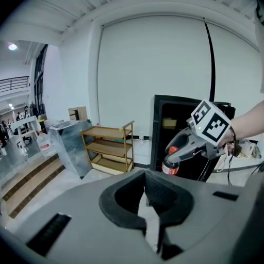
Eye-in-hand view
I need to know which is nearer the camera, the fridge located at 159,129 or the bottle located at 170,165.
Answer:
the bottle
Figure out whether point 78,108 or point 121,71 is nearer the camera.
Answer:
point 121,71
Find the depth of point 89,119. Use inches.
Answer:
about 47.6 inches
